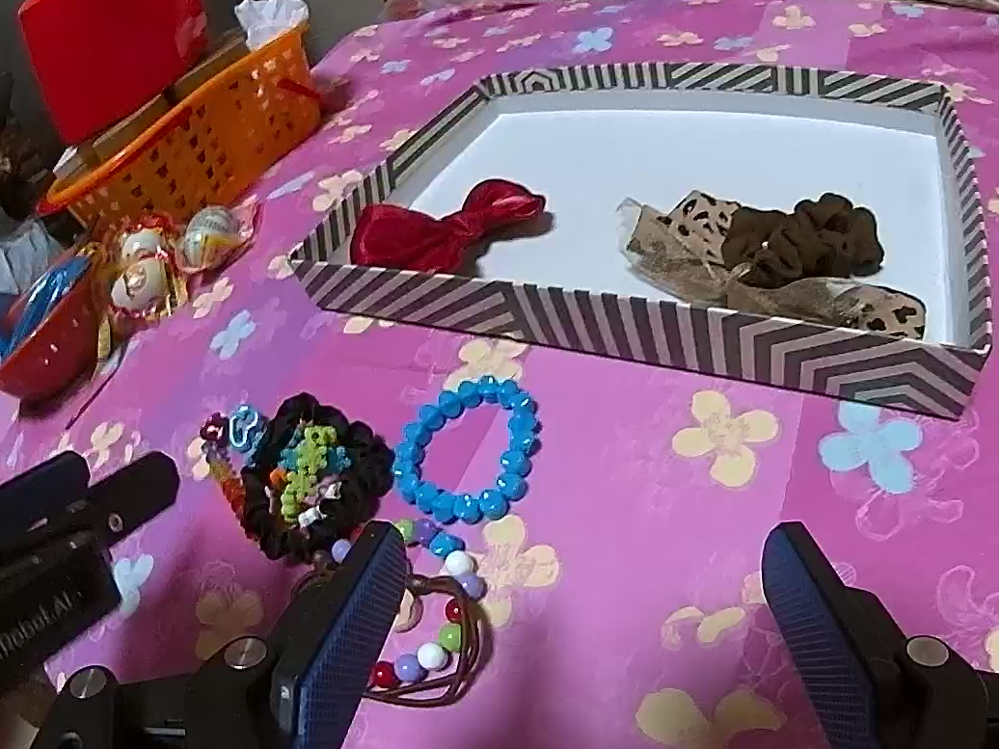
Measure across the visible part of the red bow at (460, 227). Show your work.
Actual size ≈ 10.3 cm
Endpoints: (349, 251), (544, 210)
Size in the image = √((544 − 349)² + (251 − 210)²) = 199 px
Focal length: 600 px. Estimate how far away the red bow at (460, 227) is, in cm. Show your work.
Depth = focal length × actual size ÷ size in the image = 600 × 10.3 ÷ 199 = 31.1 cm
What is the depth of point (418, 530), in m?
0.199
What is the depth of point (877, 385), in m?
0.186
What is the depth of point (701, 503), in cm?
19.0
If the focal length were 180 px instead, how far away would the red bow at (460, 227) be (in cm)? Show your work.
Depth = focal length × actual size ÷ size in the image = 180 × 10.3 ÷ 199 = 9.3 cm
